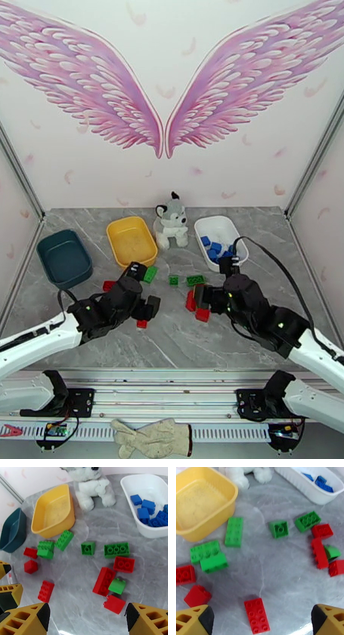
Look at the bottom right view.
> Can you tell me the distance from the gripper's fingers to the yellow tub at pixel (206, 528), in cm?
19.7 cm.
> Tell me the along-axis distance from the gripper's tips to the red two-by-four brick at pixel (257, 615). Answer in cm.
6.3 cm.
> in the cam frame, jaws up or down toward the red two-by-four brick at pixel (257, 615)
Down.
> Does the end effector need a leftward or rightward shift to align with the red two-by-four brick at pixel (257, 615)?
Left.
